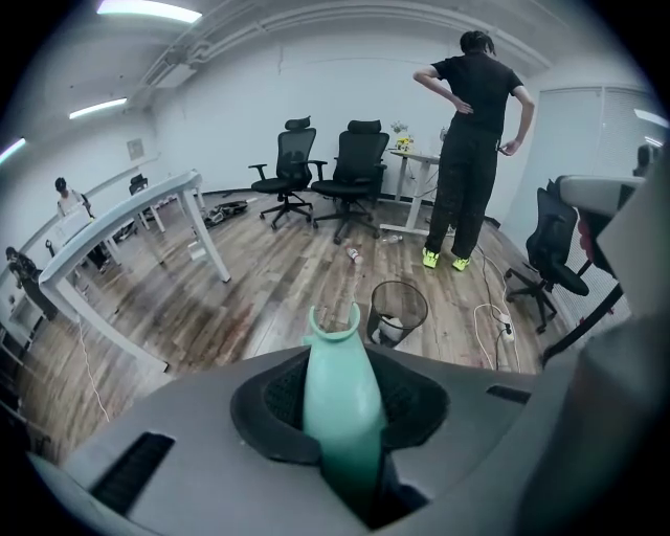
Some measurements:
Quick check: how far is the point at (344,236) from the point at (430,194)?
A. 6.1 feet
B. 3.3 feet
A. 6.1 feet

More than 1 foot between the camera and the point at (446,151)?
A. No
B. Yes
B. Yes

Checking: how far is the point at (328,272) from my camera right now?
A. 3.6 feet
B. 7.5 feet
A. 3.6 feet

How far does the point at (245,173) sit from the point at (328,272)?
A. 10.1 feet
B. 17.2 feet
A. 10.1 feet

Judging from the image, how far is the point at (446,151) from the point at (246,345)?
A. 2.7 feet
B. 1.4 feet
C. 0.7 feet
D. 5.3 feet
D. 5.3 feet

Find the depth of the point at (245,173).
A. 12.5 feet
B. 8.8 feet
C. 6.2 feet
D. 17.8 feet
B. 8.8 feet

